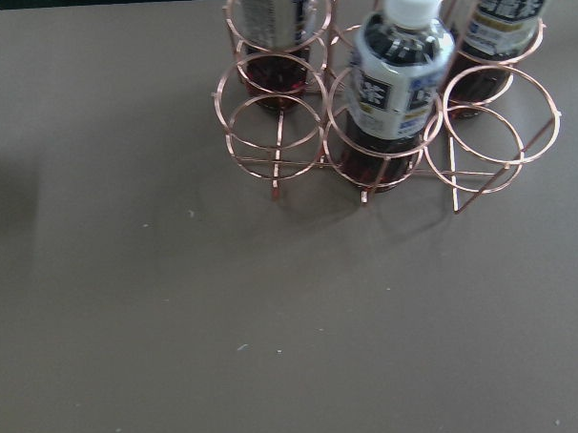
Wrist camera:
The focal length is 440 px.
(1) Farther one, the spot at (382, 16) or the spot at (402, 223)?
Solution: spot at (402, 223)
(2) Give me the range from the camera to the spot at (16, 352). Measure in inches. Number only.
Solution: 15.6
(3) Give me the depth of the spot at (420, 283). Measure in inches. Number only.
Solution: 16.3
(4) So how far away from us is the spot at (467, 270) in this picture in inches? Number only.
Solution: 16.5
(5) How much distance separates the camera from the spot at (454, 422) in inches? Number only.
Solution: 14.9
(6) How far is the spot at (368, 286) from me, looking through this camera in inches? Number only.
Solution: 16.3
